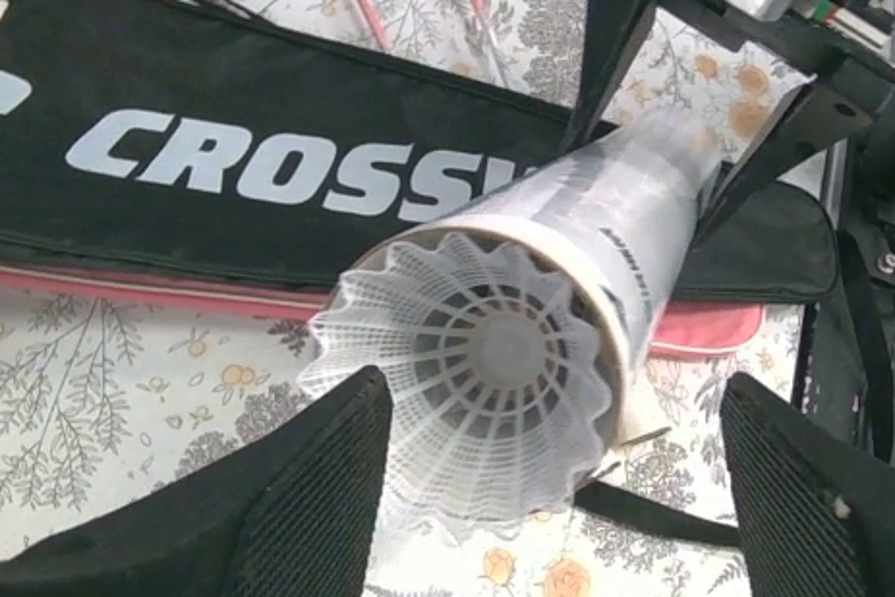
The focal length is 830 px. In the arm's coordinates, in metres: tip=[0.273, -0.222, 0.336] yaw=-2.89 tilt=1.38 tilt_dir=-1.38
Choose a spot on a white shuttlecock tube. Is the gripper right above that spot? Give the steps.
White shuttlecock tube: pixel (501, 308)
Going straight down, the gripper lands at: (516, 440)
Error right in the picture ≈ -0.006 m
Error up in the picture ≈ 0.026 m
Picture right, in the arm's axes = (cos(yaw), sin(yaw)) = (cos(-2.89), sin(-2.89)) = (-0.969, -0.249)
Picture up, in the arm's axes = (-sin(yaw), cos(yaw)) = (0.249, -0.969)
Move = error right * picture right + error up * picture up = -0.006 * (-0.969, -0.249) + 0.026 * (0.249, -0.969) = (0.012, -0.024) m
Target = tip + move = (0.273, -0.222) + (0.012, -0.024) = (0.285, -0.246) m
Distance to move = sqrt(0.012^2 + (-0.024)^2) = 0.027 m
Lined up (within 0.02 m)? 0.027 >= 0.02, so no
